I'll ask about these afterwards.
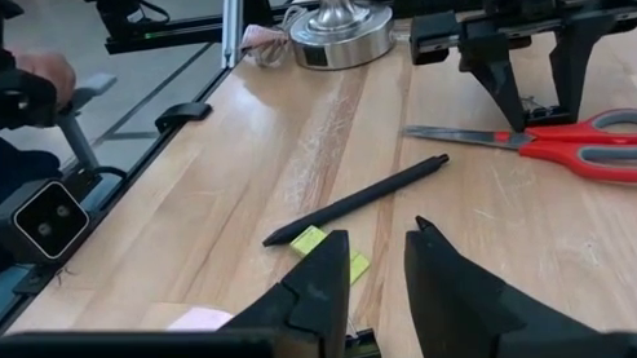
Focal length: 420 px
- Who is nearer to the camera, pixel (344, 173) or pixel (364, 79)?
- Pixel (344, 173) is closer.
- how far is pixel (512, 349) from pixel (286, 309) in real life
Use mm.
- Roughly 32 mm in a straight line.
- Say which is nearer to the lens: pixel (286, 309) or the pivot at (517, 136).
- Pixel (286, 309) is the nearer one.
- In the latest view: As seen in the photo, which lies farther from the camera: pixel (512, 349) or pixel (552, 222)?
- Looks like pixel (552, 222).
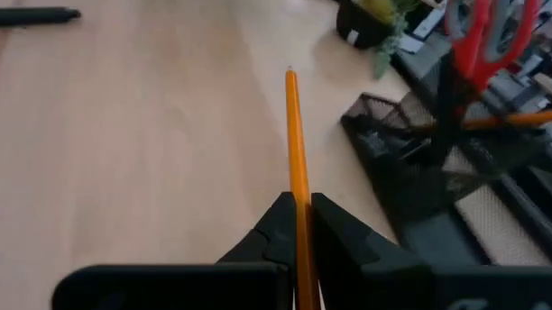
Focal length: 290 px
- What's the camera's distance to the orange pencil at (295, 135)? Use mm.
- 128 mm, roughly.
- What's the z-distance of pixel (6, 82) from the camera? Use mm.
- The depth is 159 mm.
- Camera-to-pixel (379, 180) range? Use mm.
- Maybe 264 mm.
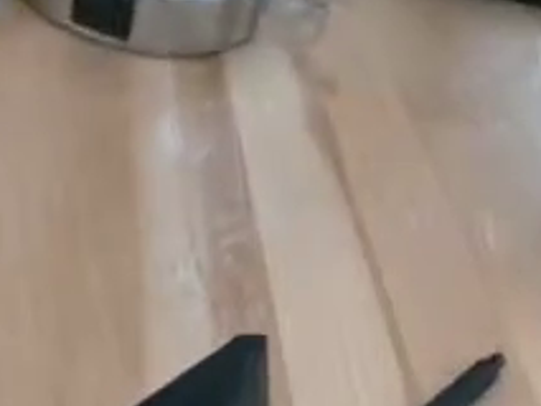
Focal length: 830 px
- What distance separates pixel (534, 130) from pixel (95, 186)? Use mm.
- Just about 255 mm.
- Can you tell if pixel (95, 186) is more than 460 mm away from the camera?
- no
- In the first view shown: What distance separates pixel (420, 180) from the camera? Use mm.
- Close to 299 mm.
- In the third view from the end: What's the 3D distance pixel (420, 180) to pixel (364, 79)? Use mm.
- 179 mm or so.
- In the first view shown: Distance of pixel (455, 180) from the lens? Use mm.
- 290 mm, roughly.
